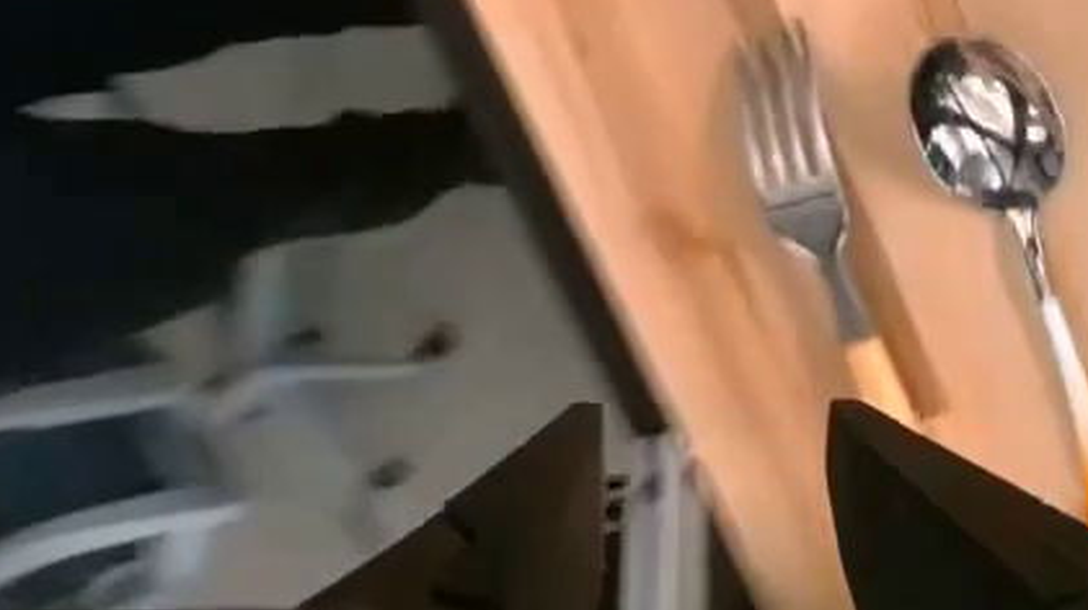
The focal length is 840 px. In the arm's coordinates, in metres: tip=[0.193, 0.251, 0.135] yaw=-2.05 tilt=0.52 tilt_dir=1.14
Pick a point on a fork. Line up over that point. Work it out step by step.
Fork: at (799, 187)
Spot straight below the gripper: (940, 199)
Error right in the image ≈ -0.036 m
Error up in the image ≈ -0.002 m
Image right, in the arm's axes = (cos(yaw), sin(yaw)) = (cos(-2.05), sin(-2.05)) = (-0.461, -0.887)
Image up, in the arm's axes = (-sin(yaw), cos(yaw)) = (0.887, -0.461)
Move = error right · image right + error up · image up = -0.036 · (-0.461, -0.887) + (-0.002) · (0.887, -0.461) = (0.015, 0.033) m
Target = tip + move = (0.193, 0.251) + (0.015, 0.033) = (0.208, 0.284) m
Distance to move = √(0.015² + 0.033²) = 0.036 m
Lined up before the move (within 0.02 m)? 0.036 ≥ 0.02, so no
